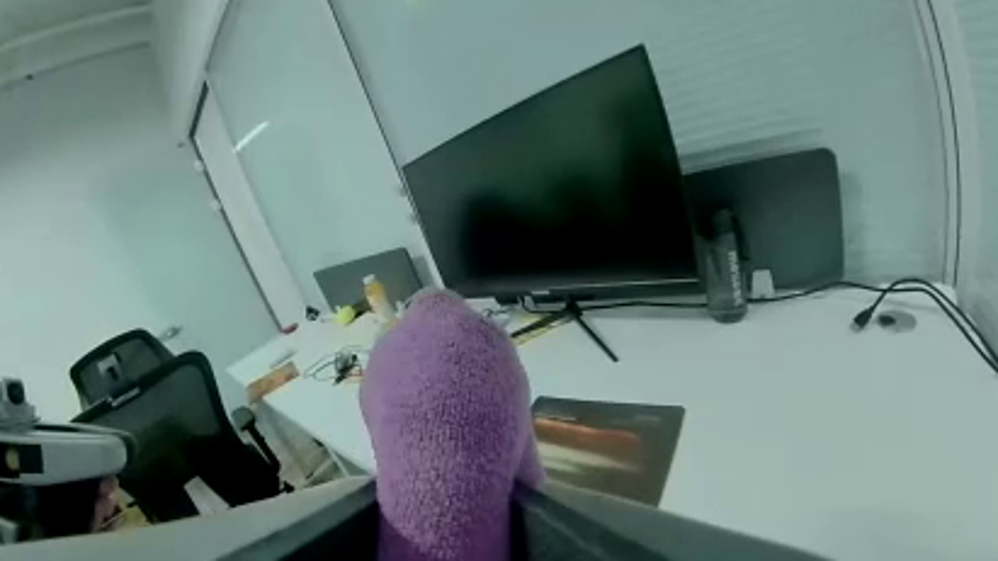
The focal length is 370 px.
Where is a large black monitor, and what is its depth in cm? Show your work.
Position in the image: (559, 197)
Opposite edges: (521, 103), (585, 295)
Size in the image = sqrt((585 - 521)^2 + (295 - 103)^2) = 202 px
Physical size: about 35.9 cm
Depth = focal length * physical size / size in the image = 370 * 35.9 / 202 = 65.8 cm
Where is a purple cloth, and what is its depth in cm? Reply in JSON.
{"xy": [445, 392], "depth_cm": 8.8}
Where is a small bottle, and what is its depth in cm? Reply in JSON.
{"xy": [382, 307], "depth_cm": 126.4}
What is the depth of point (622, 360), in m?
0.599
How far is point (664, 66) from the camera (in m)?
0.532
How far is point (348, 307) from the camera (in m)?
1.594
